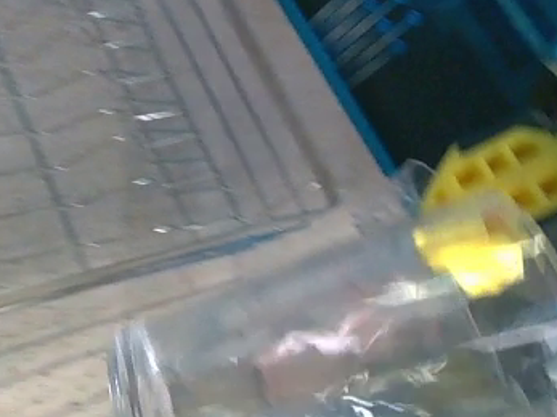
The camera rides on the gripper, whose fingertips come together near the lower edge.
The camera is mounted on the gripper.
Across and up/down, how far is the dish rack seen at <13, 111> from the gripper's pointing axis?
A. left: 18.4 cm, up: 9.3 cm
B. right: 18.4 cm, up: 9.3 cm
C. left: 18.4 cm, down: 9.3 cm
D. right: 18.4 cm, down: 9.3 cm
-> C. left: 18.4 cm, down: 9.3 cm
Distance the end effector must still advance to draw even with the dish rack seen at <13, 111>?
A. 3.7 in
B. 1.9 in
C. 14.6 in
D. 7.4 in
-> C. 14.6 in
